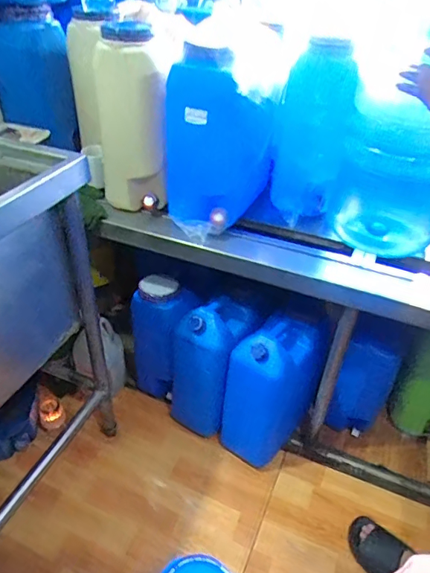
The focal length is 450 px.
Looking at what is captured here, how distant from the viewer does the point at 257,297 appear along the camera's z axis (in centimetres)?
123.4

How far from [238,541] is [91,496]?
1.410ft

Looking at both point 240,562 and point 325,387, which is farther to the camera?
point 325,387

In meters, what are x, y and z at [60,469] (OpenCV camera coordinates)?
(-0.449, 0.532, 1.320)

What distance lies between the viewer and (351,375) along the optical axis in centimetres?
140.2

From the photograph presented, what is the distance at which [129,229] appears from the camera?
117.9 centimetres

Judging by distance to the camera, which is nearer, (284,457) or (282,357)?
(282,357)

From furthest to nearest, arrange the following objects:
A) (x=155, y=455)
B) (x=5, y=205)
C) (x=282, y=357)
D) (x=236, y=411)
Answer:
(x=155, y=455) → (x=236, y=411) → (x=282, y=357) → (x=5, y=205)

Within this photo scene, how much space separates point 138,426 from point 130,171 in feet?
2.73

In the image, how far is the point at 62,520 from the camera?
122.9 centimetres

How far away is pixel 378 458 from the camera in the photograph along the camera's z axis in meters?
1.55

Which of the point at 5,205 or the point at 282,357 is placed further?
the point at 282,357

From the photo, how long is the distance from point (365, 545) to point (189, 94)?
1.18m

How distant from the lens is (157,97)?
3.286 feet

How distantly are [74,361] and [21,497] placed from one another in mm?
403

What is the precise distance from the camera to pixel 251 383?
1228 mm

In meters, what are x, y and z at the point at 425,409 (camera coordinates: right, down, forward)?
(0.681, 0.397, 1.463)

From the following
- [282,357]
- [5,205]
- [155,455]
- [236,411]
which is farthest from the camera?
[155,455]

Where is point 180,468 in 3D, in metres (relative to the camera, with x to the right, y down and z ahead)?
(-0.107, 0.560, 1.397)

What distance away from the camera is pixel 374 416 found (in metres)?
1.52

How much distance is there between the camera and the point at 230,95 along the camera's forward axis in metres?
0.93

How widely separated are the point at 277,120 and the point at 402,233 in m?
0.43

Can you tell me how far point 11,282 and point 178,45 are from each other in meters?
0.59
